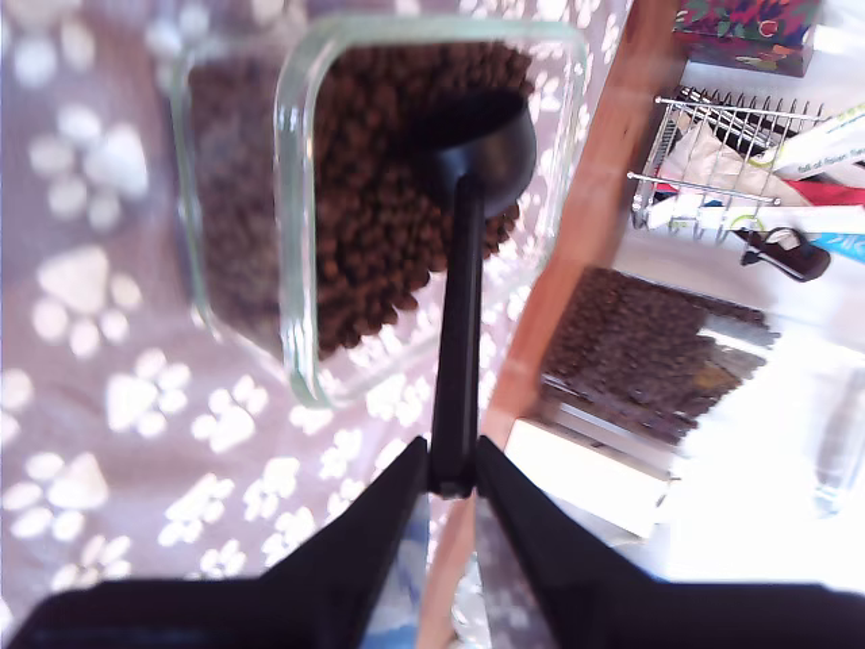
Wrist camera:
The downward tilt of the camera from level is 27°.
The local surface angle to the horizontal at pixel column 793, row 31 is 85°.
